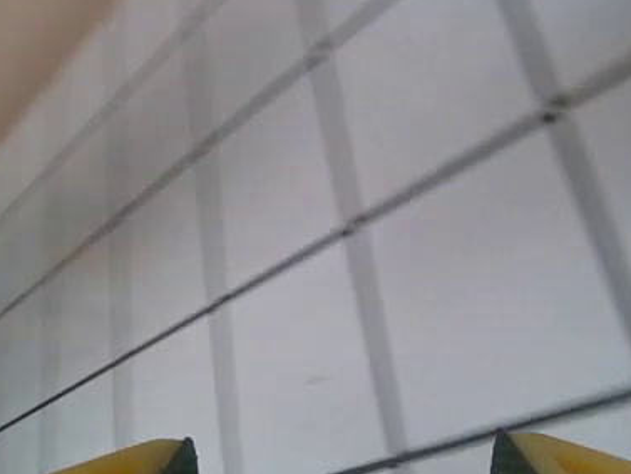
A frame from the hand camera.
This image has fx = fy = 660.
The estimated depth of pixel column 193, row 67 from the camera is 42.7 cm.
The estimated depth of pixel column 261, row 10 from the camera is 38.4 cm.
The estimated depth of pixel column 303, row 407 from the camera is 29.2 cm.
The estimated depth of pixel column 54, row 335 from the camera is 48.9 cm.
The estimated depth of pixel column 425, row 168 from the camera is 27.1 cm.
The estimated depth of pixel column 462, row 44 from the camera is 27.1 cm.
